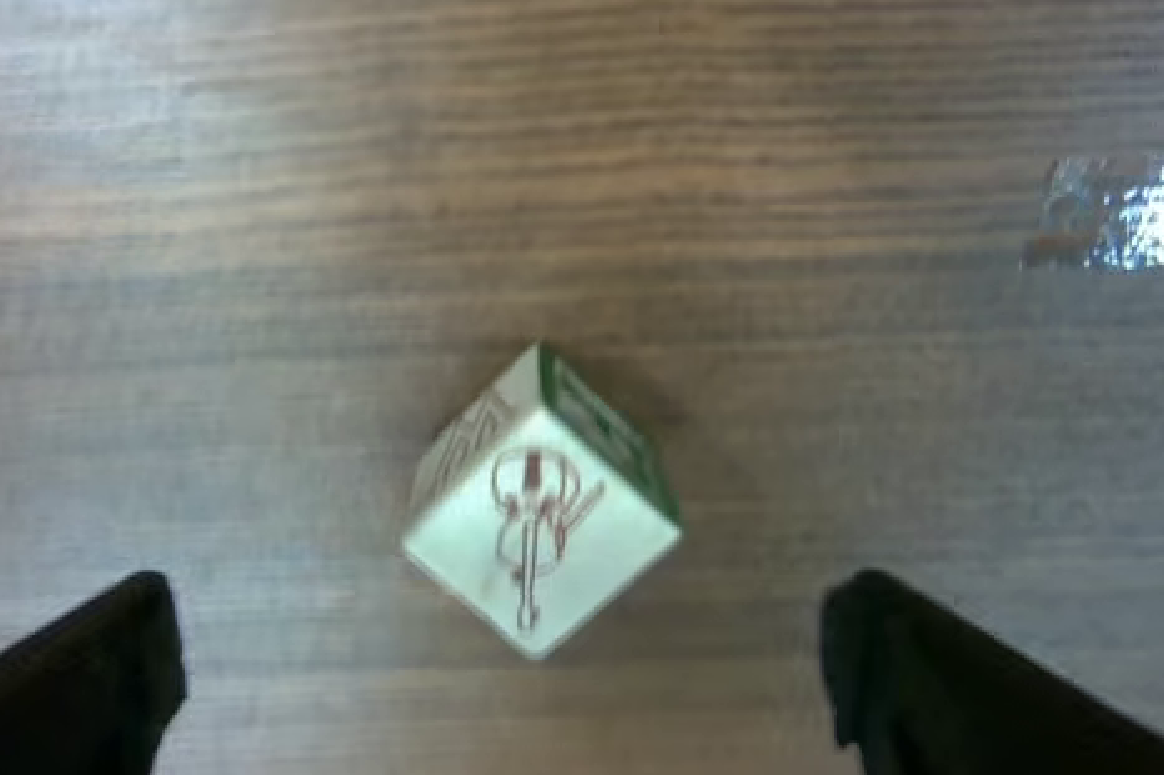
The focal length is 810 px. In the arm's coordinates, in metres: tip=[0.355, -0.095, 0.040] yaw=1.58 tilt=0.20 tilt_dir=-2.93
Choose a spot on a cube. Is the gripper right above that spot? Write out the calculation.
Cube: at (545, 516)
Where the gripper would land: (517, 527)
Error right in the image ~ 0.004 m
Error up in the image ~ 0.002 m
Image right, in the arm's axes = (cos(yaw), sin(yaw)) = (cos(1.58), sin(1.58)) = (-0.009, 1.000)
Image up, in the arm's axes = (-sin(yaw), cos(yaw)) = (-1.000, -0.009)
Move = error right * image right + error up * image up = 0.004 * (-0.009, 1.000) + 0.002 * (-1.000, -0.009) = (-0.002, 0.004) m
Target = tip + move = (0.355, -0.095) + (-0.002, 0.004) = (0.353, -0.091) m
Distance to move = sqrt((-0.002)**2 + 0.004**2) = 0.004 m
Lined up (within 0.02 m)? 0.004 < 0.02, so yes
